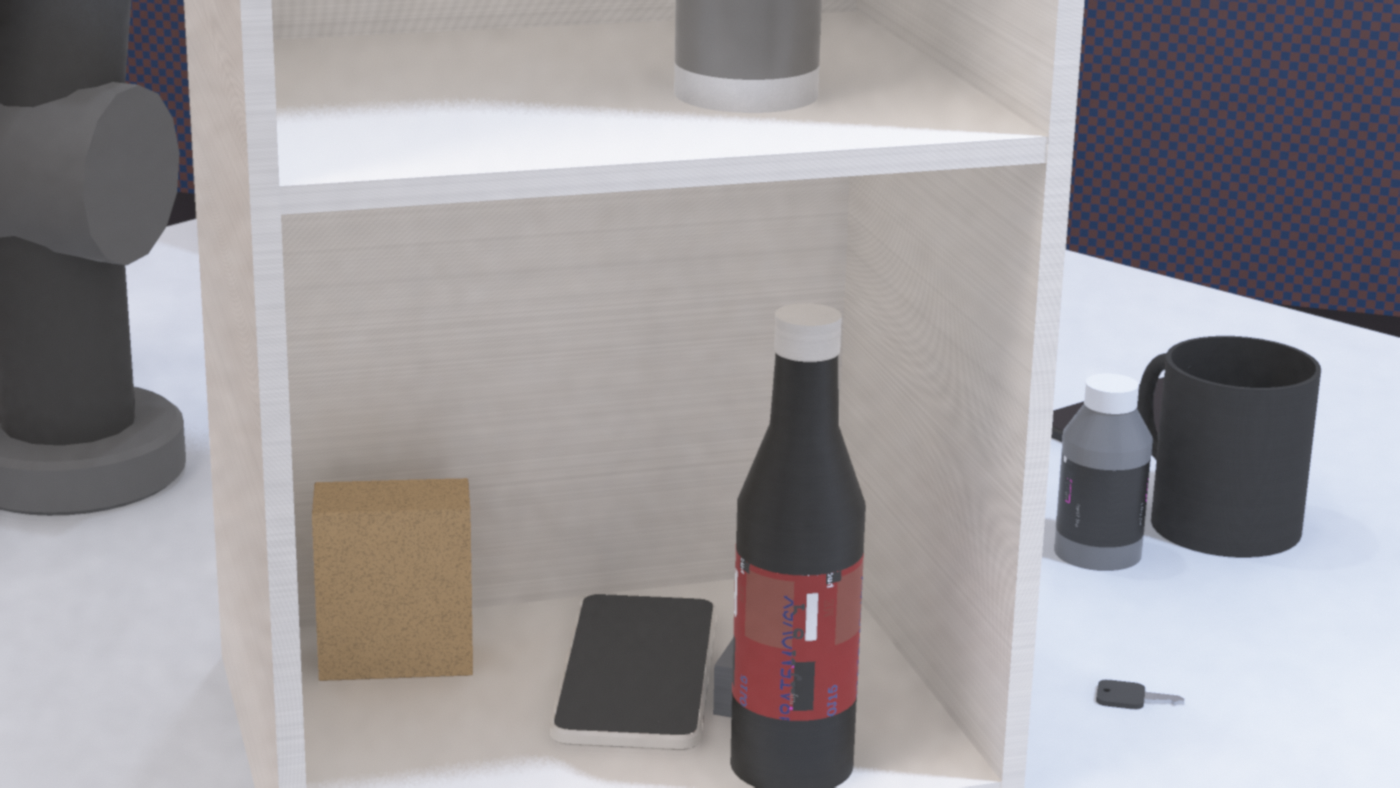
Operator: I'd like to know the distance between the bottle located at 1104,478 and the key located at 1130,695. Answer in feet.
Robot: 0.5
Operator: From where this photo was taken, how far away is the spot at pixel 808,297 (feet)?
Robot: 4.4
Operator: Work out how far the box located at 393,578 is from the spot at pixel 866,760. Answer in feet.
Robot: 0.8
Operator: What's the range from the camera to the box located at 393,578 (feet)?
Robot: 4.2
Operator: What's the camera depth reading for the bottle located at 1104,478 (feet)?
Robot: 4.7
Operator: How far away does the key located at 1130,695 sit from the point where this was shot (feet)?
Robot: 4.3
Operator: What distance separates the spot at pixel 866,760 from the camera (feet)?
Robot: 4.0
